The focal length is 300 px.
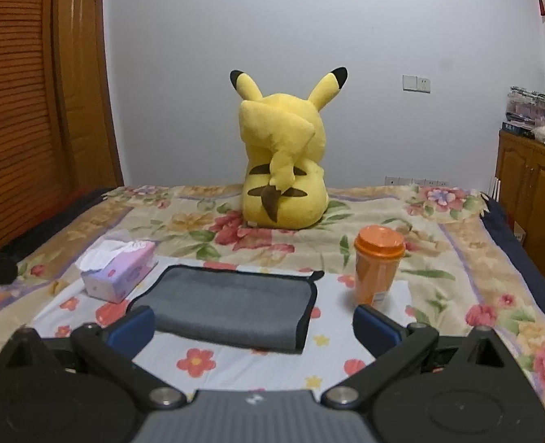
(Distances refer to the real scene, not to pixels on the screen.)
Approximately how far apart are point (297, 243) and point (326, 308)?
10.68 inches

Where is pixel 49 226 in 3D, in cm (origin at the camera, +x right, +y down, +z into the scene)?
(-69.6, 0.6, 75.3)

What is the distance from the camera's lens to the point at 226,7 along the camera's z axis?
1.42 meters

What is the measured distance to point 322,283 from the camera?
1.812ft

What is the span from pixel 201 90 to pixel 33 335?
6.024 ft

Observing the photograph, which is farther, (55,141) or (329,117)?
(329,117)

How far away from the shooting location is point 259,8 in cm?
140.2

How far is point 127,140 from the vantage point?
1881 mm

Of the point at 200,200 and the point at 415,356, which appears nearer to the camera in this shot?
the point at 415,356

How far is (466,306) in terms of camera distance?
1.565 feet

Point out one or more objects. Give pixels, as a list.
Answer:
- wooden door (10, 104)

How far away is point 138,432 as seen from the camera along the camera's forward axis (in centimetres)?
4.0

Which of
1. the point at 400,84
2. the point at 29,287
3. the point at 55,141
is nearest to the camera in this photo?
the point at 29,287

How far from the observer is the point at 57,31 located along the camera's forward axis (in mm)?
711

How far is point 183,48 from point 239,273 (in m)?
1.60

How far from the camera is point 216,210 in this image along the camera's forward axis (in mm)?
947

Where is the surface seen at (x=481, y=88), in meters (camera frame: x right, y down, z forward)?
(1.239, -0.794, 1.330)

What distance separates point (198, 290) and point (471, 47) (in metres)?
1.87
